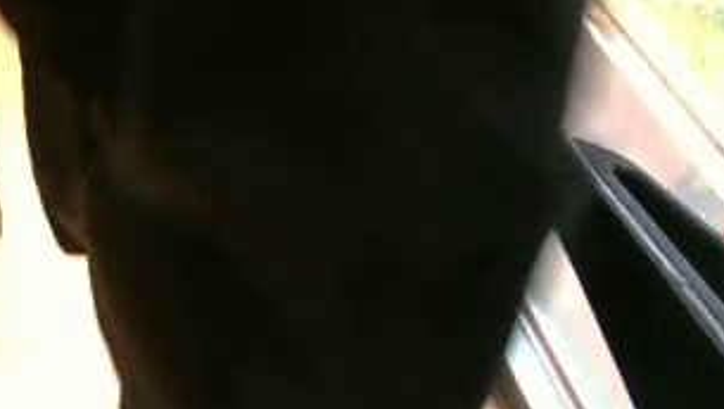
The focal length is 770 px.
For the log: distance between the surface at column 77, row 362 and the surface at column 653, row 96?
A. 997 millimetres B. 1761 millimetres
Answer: A
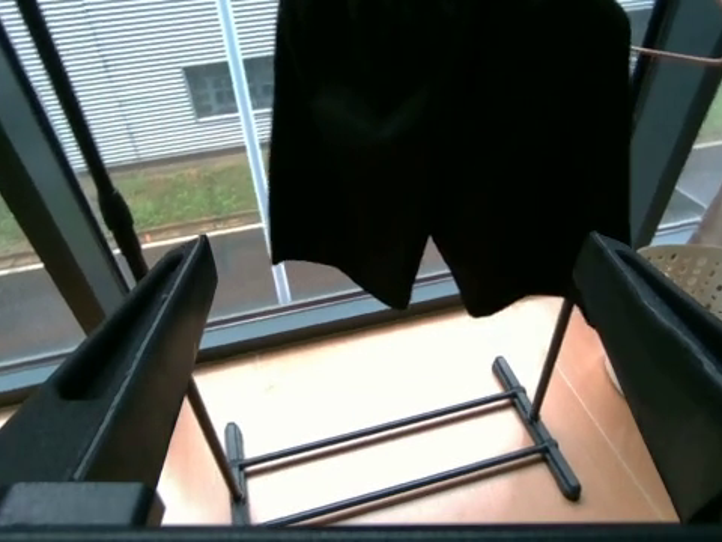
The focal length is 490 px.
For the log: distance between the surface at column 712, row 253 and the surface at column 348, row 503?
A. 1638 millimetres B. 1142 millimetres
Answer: B
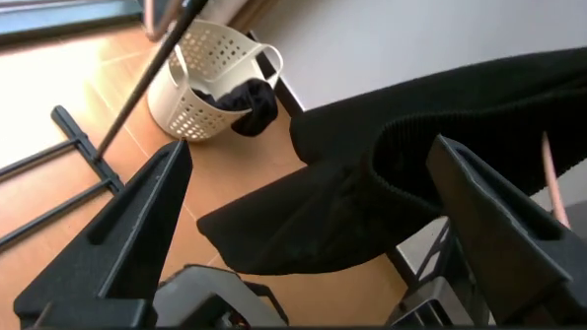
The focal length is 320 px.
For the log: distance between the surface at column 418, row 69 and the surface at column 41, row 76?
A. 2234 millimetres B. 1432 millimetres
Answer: B
